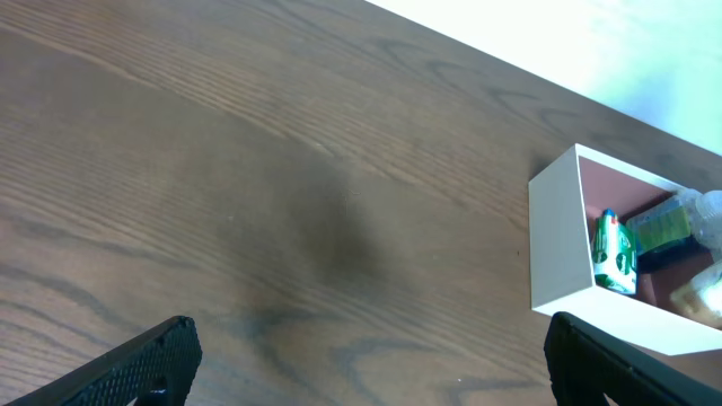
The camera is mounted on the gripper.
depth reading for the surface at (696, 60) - 0.566 m
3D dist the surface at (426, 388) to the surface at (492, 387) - 0.072 m
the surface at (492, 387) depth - 0.366 m
